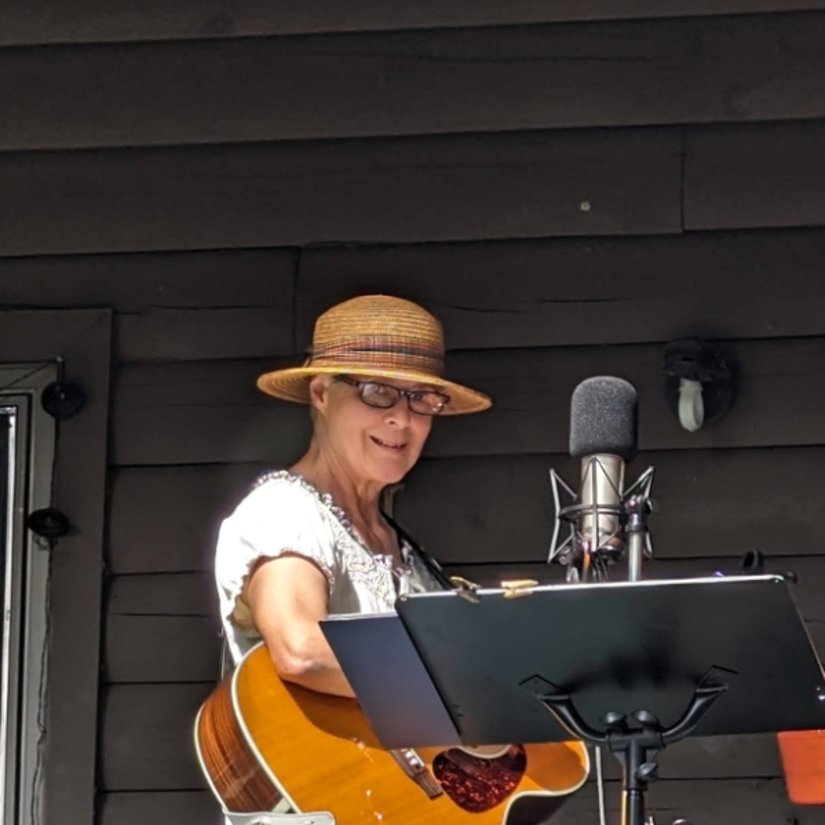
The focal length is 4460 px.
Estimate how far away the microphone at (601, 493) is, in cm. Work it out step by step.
Opposite edges: (603, 375), (599, 582)
True size across the line of sight ~ 30.4 cm
Size in pixels = sqrt((603 - 599)**2 + (582 - 375)**2) = 207 px
Depth = focal length * true size / size in pixels = 4460 * 30.4 / 207 = 655.0 cm
